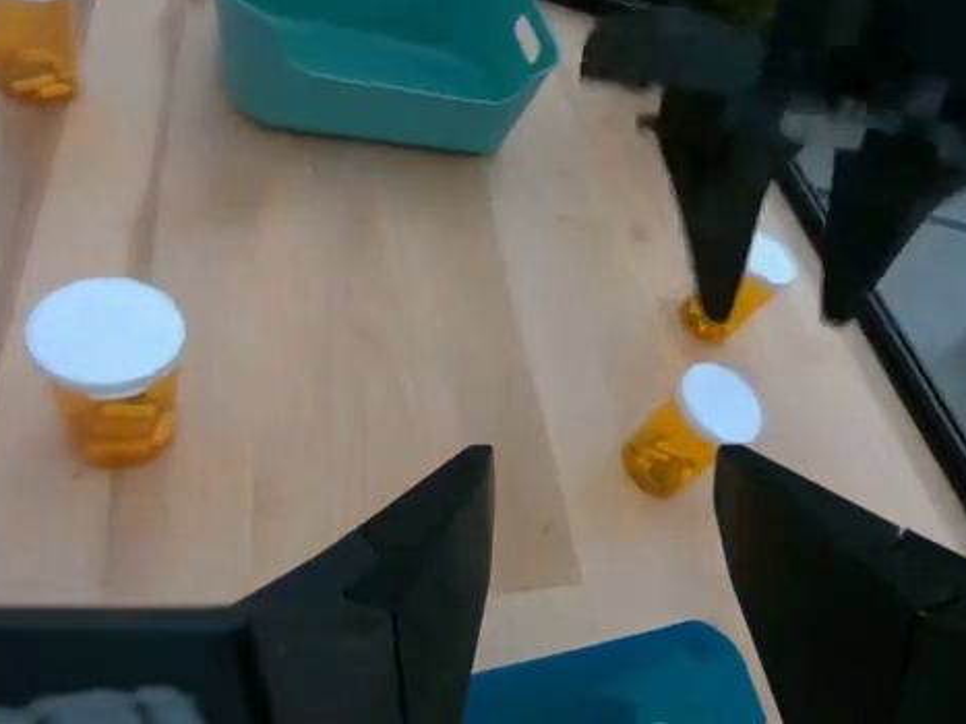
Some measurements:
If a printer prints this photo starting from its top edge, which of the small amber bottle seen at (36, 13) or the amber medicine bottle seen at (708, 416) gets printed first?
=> the small amber bottle
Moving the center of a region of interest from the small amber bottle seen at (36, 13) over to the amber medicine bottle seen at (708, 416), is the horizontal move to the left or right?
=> right
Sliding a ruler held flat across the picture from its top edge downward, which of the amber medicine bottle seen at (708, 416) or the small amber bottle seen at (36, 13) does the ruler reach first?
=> the small amber bottle
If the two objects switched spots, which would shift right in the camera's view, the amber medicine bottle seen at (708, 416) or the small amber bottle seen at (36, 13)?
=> the small amber bottle
